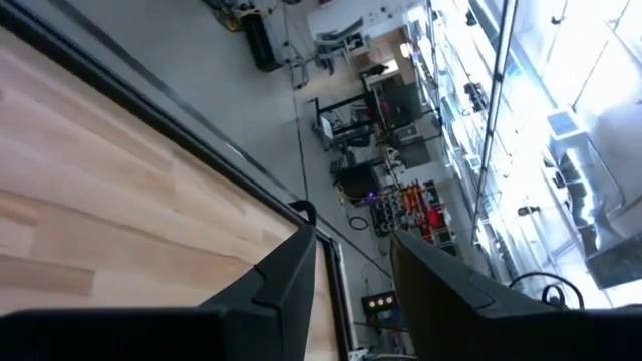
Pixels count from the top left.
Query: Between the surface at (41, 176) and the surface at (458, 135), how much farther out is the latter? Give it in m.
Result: The depth of the surface at (458, 135) exceeds that of the surface at (41, 176) by 4.0 m.
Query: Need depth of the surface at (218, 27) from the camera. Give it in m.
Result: Judging by eye, the surface at (218, 27) is 2.6 m from the camera.
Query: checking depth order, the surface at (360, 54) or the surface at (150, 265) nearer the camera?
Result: Between the surface at (150, 265) and the surface at (360, 54), the nearer to the camera turns out to be the surface at (150, 265).
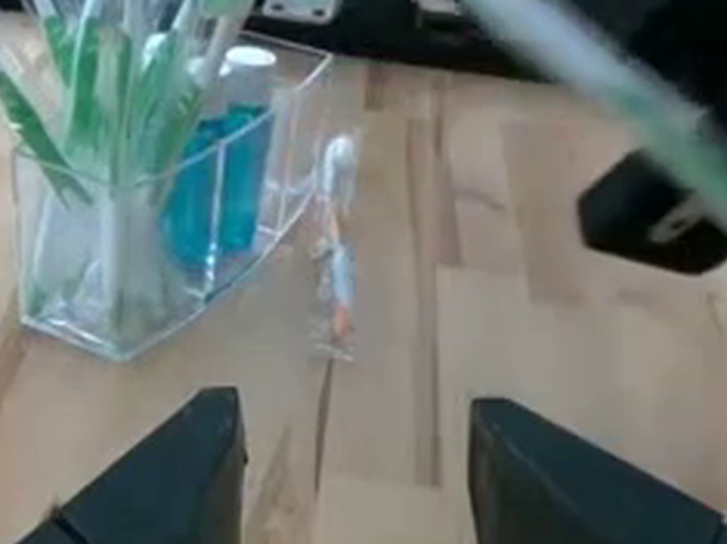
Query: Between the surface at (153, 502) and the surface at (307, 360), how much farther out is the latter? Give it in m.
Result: The depth of the surface at (307, 360) exceeds that of the surface at (153, 502) by 0.3 m.
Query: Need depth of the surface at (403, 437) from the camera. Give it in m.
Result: Judging by eye, the surface at (403, 437) is 0.4 m from the camera.
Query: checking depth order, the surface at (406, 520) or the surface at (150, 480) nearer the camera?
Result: Between the surface at (150, 480) and the surface at (406, 520), the nearer to the camera turns out to be the surface at (150, 480).
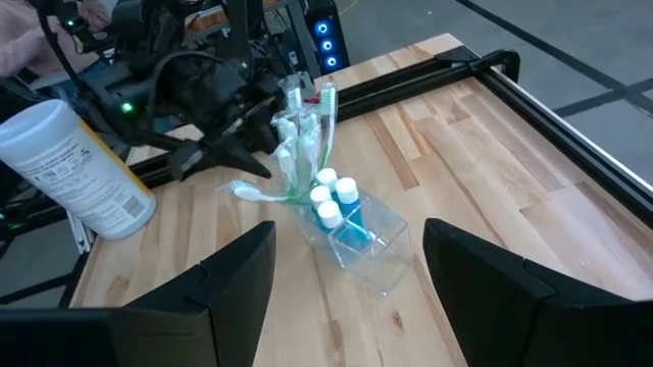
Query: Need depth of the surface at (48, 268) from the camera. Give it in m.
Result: Judging by eye, the surface at (48, 268) is 1.8 m from the camera.
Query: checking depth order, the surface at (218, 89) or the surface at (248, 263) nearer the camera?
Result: Between the surface at (248, 263) and the surface at (218, 89), the nearer to the camera turns out to be the surface at (248, 263).
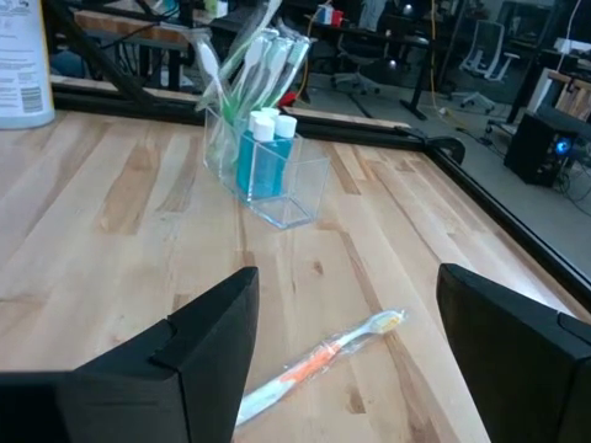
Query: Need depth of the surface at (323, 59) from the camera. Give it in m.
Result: Judging by eye, the surface at (323, 59) is 4.7 m from the camera.
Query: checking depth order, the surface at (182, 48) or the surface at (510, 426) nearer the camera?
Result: Between the surface at (510, 426) and the surface at (182, 48), the nearer to the camera turns out to be the surface at (510, 426).
